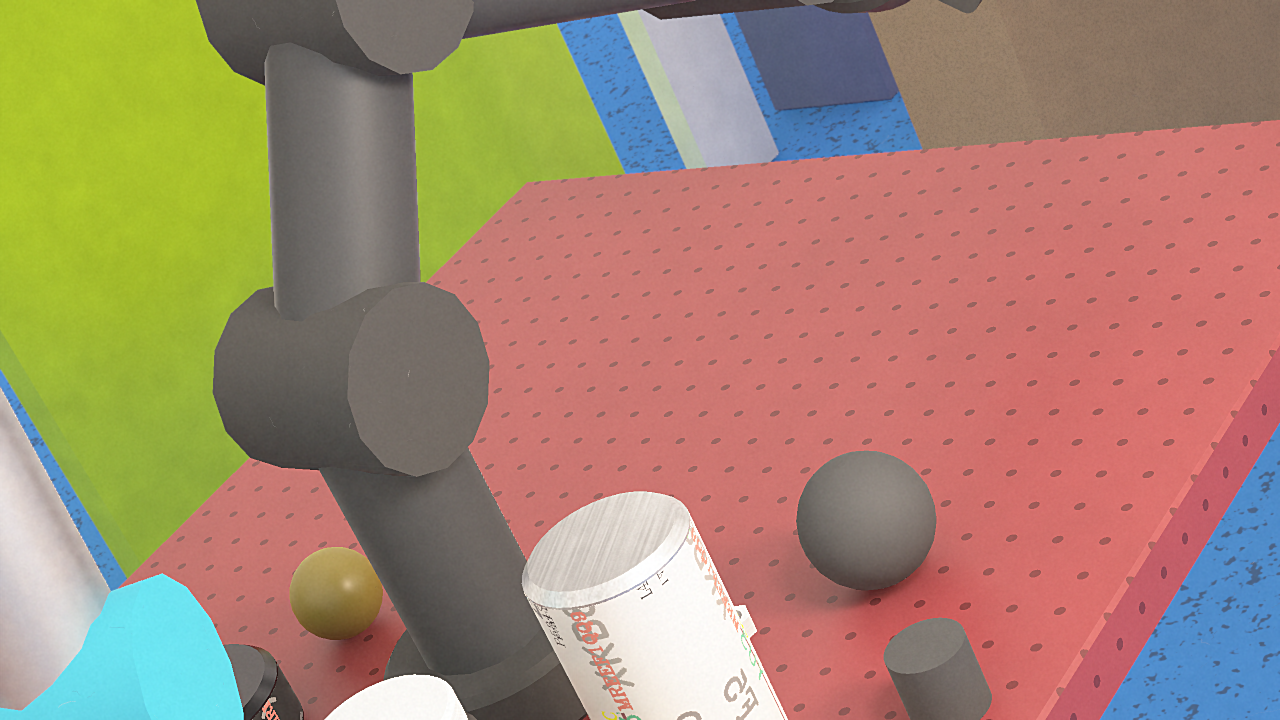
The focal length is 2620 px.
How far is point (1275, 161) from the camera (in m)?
1.243
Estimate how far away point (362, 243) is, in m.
1.011
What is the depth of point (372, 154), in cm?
101.2
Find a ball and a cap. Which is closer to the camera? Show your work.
Ball: pixel (335, 593), depth ~ 118.6 cm
Cap: pixel (937, 672), depth ~ 95.9 cm
Comparison: 95.9 < 118.6
Answer: cap
